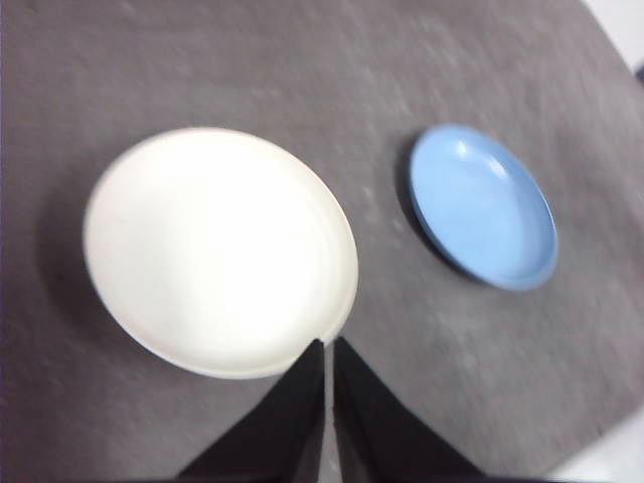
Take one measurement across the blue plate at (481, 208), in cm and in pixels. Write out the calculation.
Physical size ≈ 20.4 cm
Edges: (417, 143), (550, 276)
Size in pixels = √((550 - 417)² + (276 - 143)²) = 188 px
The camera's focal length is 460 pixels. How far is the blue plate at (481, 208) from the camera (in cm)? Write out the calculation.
Distance = focal length × physical size / size in pixels = 460 × 20.4 / 188 = 49.9 cm
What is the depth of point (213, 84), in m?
0.433
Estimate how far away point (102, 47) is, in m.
0.394
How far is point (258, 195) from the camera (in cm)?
39.9
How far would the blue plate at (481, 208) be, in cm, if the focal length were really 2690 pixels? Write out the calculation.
Distance = focal length × physical size / size in pixels = 2690 × 20.4 / 188 = 291.9 cm
